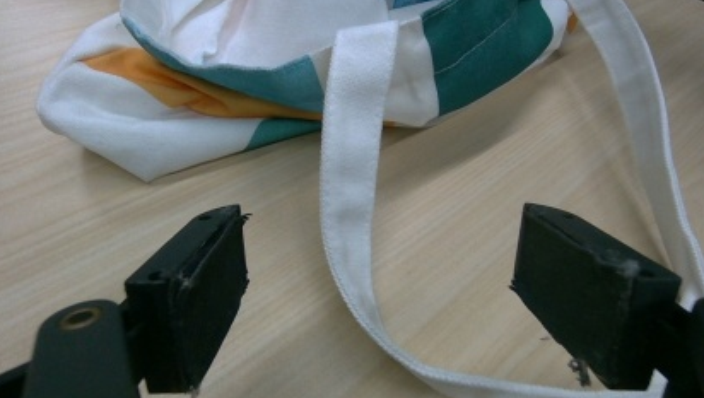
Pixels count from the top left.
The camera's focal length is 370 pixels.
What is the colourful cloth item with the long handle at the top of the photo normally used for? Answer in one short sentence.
It is normally used for carrying things.
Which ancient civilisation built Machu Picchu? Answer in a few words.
The Inca civilisation
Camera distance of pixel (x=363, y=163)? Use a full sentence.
The estimated depth of pixel (x=363, y=163) from the camera is 14.1 centimetres.
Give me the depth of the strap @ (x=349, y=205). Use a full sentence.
Measured from the camera, the strap @ (x=349, y=205) is 14.0 centimetres away.
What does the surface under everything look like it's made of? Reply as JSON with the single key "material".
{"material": "wood"}
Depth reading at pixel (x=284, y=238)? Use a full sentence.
From the viewpoint of this photo, pixel (x=284, y=238) is 16.3 centimetres away.
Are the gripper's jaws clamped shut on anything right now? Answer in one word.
No
